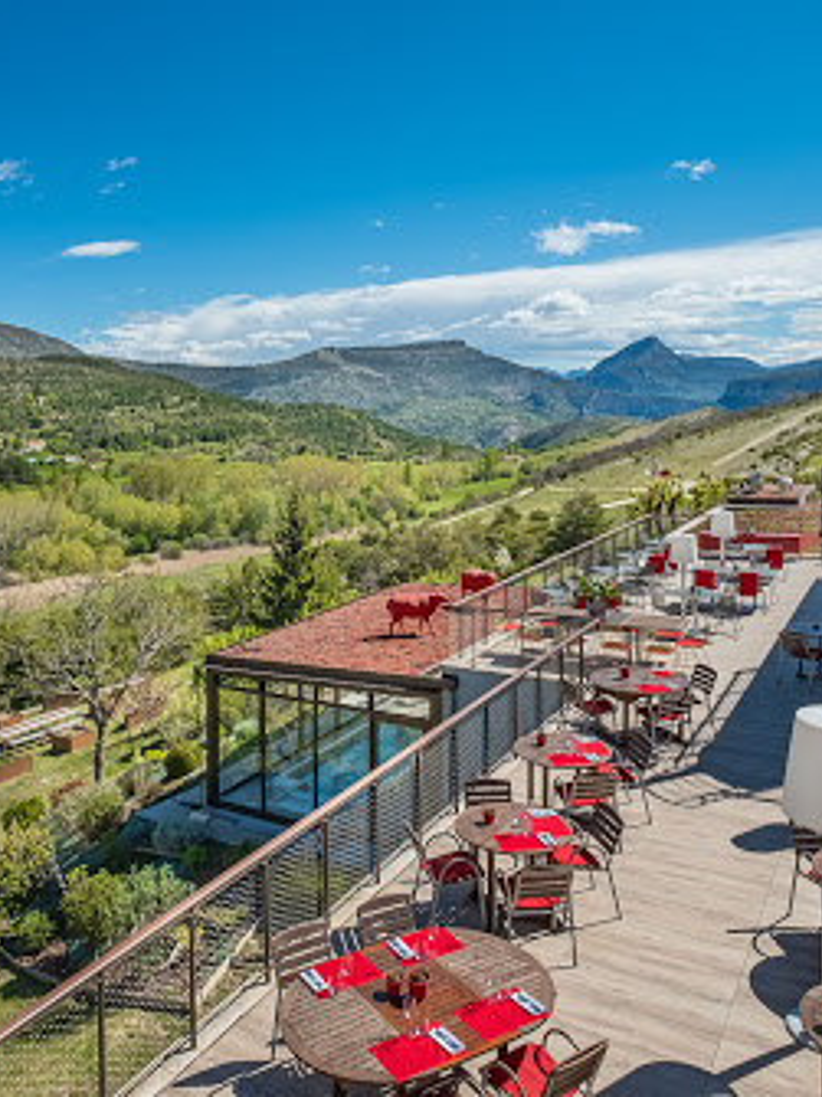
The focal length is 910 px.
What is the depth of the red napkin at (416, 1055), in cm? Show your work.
Edges: (370, 1047), (452, 1056)
Real size ~ 37.5 cm
Apparent size = sqrt((452 - 370)**2 + (1056 - 1047)**2) = 82 px
Depth = focal length * real size / apparent size = 910 * 37.5 / 82 = 416.2 cm
